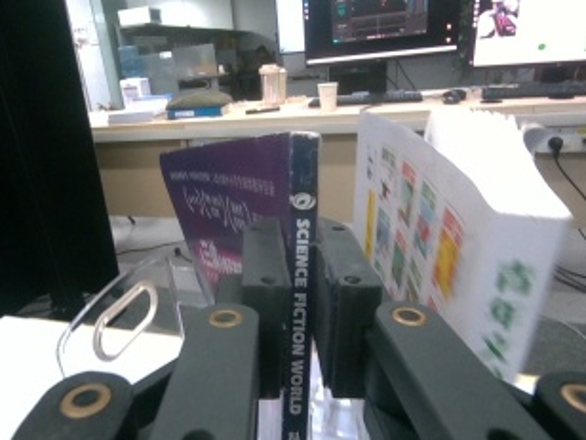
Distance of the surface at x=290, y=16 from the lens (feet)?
about 10.5 ft

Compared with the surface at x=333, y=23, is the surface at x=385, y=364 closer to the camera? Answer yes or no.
yes

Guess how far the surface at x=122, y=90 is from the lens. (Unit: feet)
about 14.0 ft

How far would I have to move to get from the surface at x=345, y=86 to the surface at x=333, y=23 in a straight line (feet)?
about 0.9 ft

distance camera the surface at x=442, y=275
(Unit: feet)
about 0.5 ft

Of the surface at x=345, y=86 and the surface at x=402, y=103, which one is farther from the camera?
the surface at x=345, y=86

